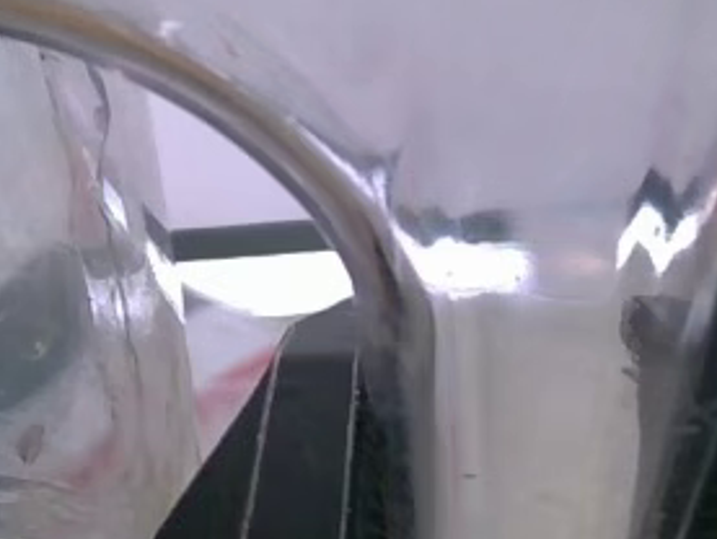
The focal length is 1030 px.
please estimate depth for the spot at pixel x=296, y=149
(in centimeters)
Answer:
6.9 cm
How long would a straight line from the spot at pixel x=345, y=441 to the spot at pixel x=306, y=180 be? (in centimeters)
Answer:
1.8 cm
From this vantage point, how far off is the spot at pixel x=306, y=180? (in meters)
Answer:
0.072 m
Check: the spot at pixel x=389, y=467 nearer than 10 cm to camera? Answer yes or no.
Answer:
yes
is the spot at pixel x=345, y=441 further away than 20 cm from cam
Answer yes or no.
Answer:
no
